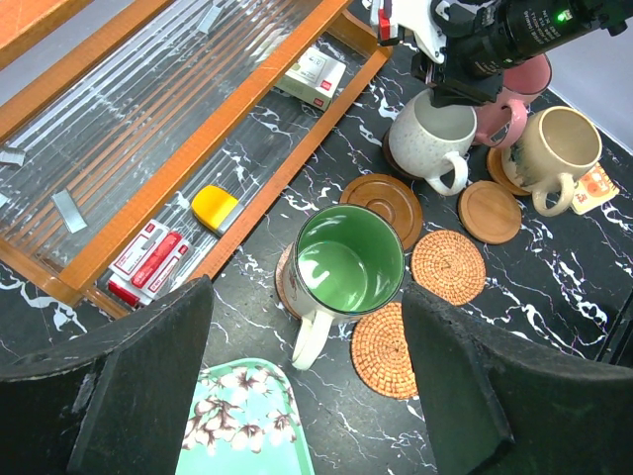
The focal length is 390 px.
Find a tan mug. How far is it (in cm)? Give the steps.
Position in the image: (539, 162)
Opposite edges: (526, 190), (585, 116)
Size in pixels = √((585 − 526)² + (190 − 116)²) = 95 px
Actual size ≈ 11.2 cm
Distance from the camera = focal length × actual size ÷ size in pixels = 390 × 11.2 ÷ 95 = 46.0 cm
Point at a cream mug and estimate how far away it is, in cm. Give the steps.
Position in the image: (427, 143)
Opposite edges: (395, 120), (464, 155)
Size in pixels = √((464 − 395)² + (155 − 120)²) = 77 px
Actual size ≈ 9.1 cm
Distance from the camera = focal length × actual size ÷ size in pixels = 390 × 9.1 ÷ 77 = 46.1 cm
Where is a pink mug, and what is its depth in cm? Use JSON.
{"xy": [526, 81], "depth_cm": 43.7}
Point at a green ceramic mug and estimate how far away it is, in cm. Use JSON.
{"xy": [343, 269], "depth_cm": 44.4}
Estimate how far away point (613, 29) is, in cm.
27.2
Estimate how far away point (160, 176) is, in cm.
30.2
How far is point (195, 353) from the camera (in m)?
0.130
